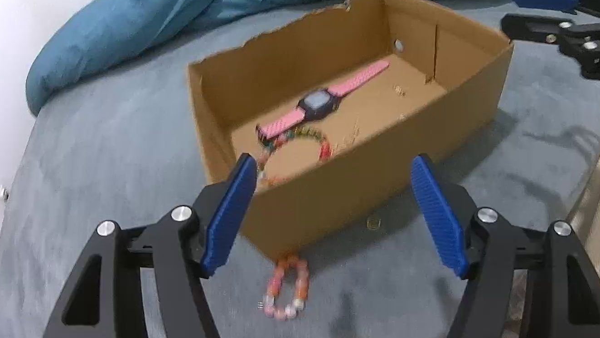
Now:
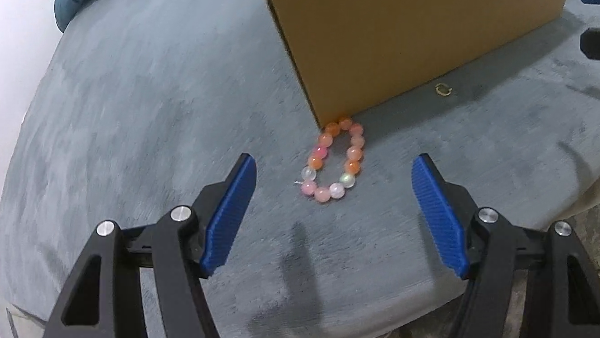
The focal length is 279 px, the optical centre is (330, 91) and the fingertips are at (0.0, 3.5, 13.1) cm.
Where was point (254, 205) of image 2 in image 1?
[232, 320]
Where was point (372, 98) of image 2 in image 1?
[312, 239]
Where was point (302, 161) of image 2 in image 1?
[262, 289]
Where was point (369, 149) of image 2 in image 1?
[313, 279]
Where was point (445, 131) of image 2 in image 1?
[374, 261]
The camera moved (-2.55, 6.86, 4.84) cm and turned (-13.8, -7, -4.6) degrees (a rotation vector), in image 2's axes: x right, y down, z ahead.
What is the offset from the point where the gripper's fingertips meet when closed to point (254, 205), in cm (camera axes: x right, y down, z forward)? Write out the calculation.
In image 1: (232, 320)
Lens distortion: too large to triangulate
Depth by eye ≈ 17.0 cm
Right of the camera ≈ -5.1 cm
Down from the camera ≈ 7.6 cm
From the fingertips = (right, down, depth) - fingertips = (-5.1, 7.6, 17.0) - (0.0, 3.5, 13.1) = (-5.1, 4.1, 3.9) cm
Between the fingers? no
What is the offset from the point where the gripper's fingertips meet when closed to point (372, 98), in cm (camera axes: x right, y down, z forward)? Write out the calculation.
In image 1: (312, 239)
Lens distortion: too large to triangulate
Depth by eye ≈ 19.8 cm
Right of the camera = (x - centre x) × depth / focal length = (372 - 330) × 19.8 / 279 = 3.0 cm
Down from the camera = (y - centre y) × depth / focal length = (98 - 91) × 19.8 / 279 = 0.5 cm
From the fingertips = (right, down, depth) - fingertips = (3.0, 0.5, 19.8) - (0.0, 3.5, 13.1) = (3.0, -3.0, 6.7) cm
Between the fingers? no
